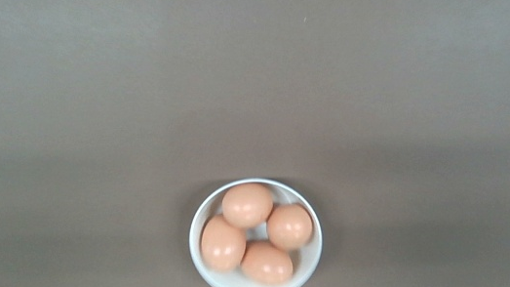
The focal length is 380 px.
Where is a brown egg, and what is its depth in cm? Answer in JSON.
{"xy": [223, 240], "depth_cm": 34.3}
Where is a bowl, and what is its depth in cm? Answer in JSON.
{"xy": [234, 284], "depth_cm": 36.6}
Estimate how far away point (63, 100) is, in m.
0.350
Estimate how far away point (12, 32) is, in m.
0.333
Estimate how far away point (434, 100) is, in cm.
35.0
